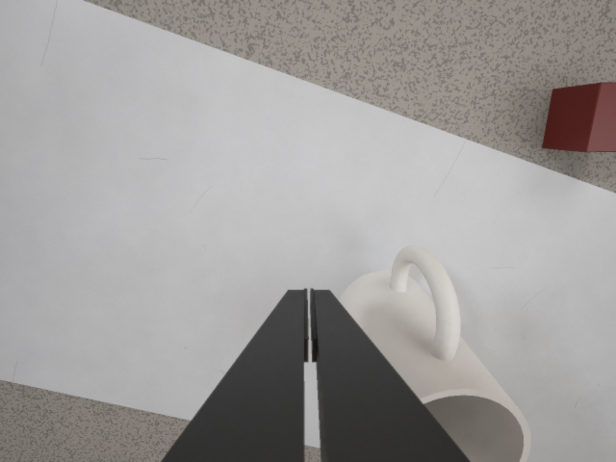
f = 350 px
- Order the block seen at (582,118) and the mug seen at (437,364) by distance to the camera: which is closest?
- the mug
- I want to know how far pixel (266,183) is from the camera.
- 0.222 m
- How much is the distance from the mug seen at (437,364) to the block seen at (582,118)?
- 0.160 m
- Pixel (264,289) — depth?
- 0.243 m
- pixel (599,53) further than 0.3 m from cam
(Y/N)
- N
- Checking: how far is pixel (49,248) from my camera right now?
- 0.228 m
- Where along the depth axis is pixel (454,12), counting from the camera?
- 0.201 m
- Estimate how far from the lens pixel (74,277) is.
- 0.234 m
